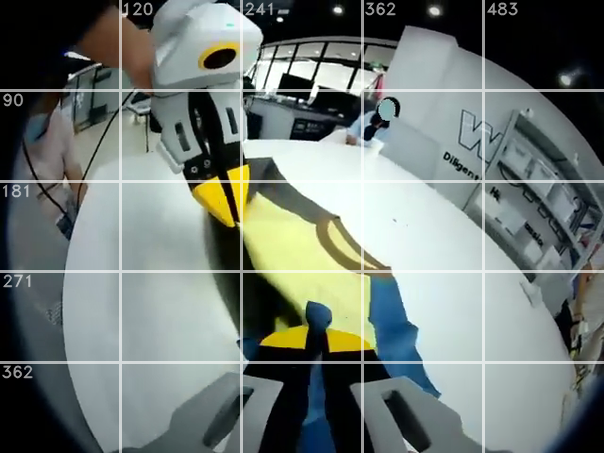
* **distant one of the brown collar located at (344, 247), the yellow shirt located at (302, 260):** The brown collar.
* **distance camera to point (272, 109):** 1.96 m.
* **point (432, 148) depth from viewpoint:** 1.05 m.
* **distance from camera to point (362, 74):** 2.66 m.
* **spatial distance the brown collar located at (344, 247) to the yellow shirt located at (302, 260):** 0.08 m.
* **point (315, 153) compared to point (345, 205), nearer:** Point (345, 205).
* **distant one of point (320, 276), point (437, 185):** Point (437, 185).
